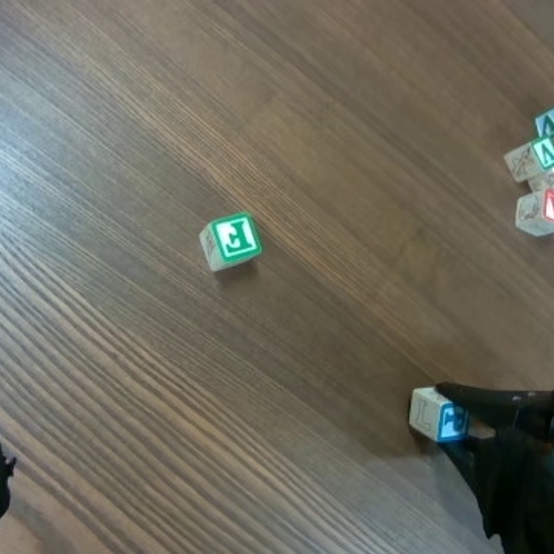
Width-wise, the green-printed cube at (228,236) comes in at 38 mm.
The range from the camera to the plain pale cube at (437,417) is 358 mm.
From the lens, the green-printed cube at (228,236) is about 331 mm away.
